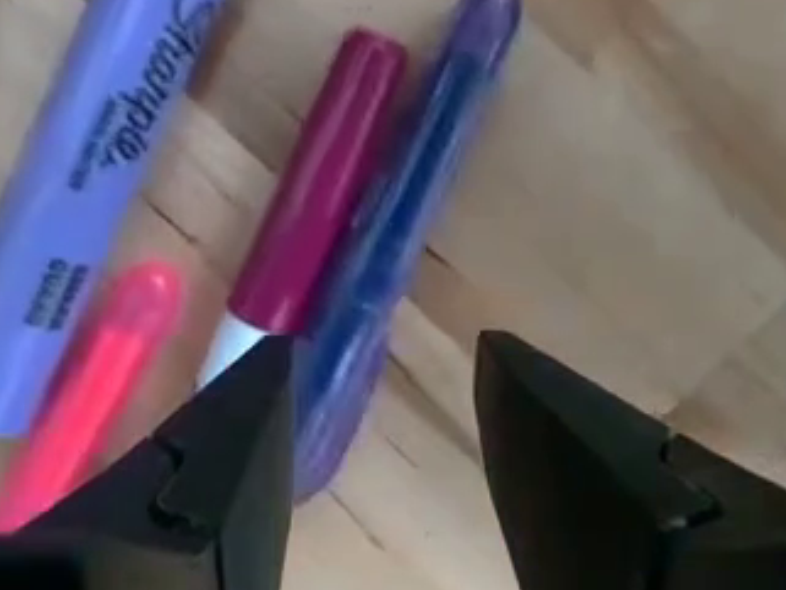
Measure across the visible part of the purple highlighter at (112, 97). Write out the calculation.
Actual size: about 1.6 cm
Opposite edges: (60, 73), (165, 121)
Apparent size = sqrt((165 - 60)^2 + (121 - 73)^2) = 115 px
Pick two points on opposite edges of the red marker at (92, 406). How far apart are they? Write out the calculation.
Actual size: about 1.0 cm
Opposite edges: (60, 386), (114, 420)
Apparent size = sqrt((114 - 60)^2 + (420 - 386)^2) = 64 px
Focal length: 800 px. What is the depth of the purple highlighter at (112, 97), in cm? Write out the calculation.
Depth = focal length * actual size / apparent size = 800 * 1.6 / 115 = 11.1 cm
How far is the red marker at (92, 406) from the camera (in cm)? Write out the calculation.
Depth = focal length * actual size / apparent size = 800 * 1.0 / 64 = 12.5 cm
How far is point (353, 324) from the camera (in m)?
0.120
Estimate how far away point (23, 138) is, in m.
0.129
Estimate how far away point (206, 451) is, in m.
0.072
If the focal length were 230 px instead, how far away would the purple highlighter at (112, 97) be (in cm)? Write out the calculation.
Depth = focal length * actual size / apparent size = 230 * 1.6 / 115 = 3.2 cm
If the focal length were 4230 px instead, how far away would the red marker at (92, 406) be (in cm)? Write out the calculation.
Depth = focal length * actual size / apparent size = 4230 * 1.0 / 64 = 66.1 cm
